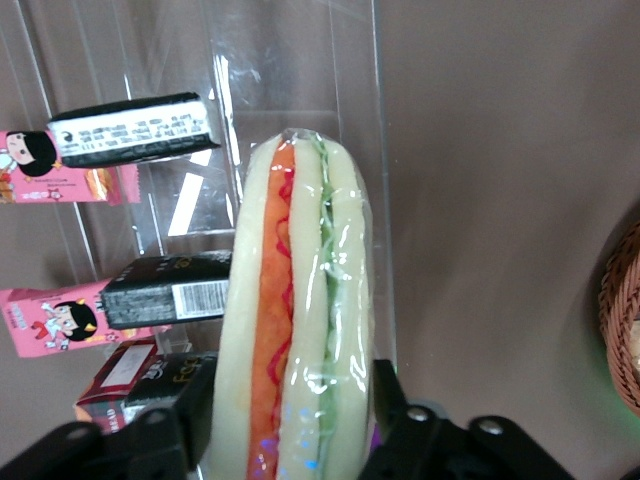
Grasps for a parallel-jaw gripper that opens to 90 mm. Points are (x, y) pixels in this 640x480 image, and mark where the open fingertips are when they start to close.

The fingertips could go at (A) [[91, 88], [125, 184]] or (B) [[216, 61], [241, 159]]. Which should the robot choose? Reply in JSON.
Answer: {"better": "A", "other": "off_balance"}

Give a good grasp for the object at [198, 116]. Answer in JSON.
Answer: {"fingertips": [[142, 80], [166, 177]]}

